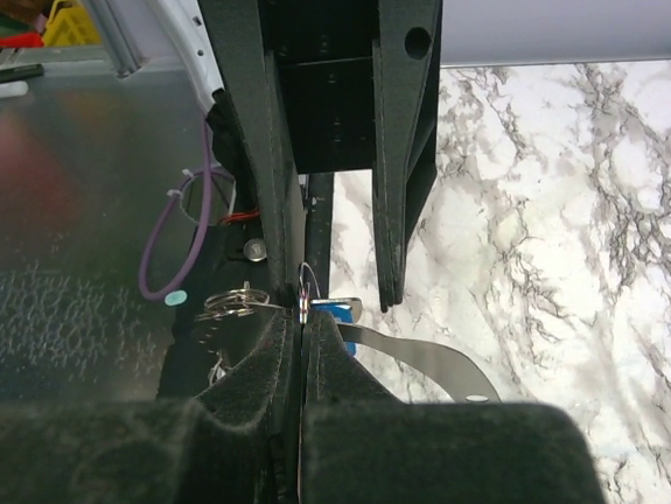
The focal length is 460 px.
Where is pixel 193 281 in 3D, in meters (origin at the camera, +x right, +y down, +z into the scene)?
(-0.152, 0.032, 0.484)

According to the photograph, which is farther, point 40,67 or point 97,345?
point 40,67

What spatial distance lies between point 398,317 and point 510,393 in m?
0.12

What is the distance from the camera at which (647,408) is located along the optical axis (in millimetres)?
385

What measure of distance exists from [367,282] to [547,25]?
1.606 ft

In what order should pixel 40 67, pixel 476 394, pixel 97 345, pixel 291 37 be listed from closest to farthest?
1. pixel 291 37
2. pixel 476 394
3. pixel 97 345
4. pixel 40 67

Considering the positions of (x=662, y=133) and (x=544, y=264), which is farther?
(x=662, y=133)

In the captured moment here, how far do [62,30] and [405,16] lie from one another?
230.4 cm

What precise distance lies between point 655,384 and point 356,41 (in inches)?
15.86

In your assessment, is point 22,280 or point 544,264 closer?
point 544,264

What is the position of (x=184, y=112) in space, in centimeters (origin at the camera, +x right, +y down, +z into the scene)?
(-21.3, -19.7, 64.5)

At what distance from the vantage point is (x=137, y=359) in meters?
0.44

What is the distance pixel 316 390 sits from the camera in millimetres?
81

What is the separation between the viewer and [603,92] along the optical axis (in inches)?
24.07

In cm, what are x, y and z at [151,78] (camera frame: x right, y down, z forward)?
(-28.3, -26.6, 69.8)

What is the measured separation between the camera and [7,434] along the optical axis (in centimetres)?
3.1

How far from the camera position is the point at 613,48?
689 millimetres

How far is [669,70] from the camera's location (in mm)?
627

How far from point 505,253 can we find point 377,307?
0.487ft

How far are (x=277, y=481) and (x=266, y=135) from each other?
110 millimetres

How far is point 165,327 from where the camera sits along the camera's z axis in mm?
457

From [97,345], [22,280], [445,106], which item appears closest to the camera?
[97,345]

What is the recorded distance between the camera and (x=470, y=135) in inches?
22.92
